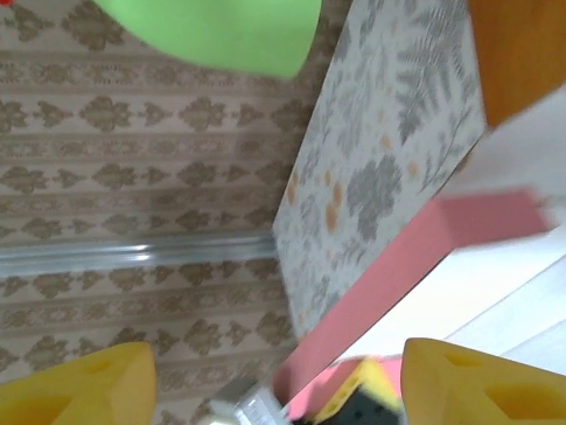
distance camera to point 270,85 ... 63 cm
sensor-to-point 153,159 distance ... 72 cm
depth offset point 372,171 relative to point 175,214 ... -35 cm
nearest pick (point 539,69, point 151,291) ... Point 539,69
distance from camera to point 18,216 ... 77 cm
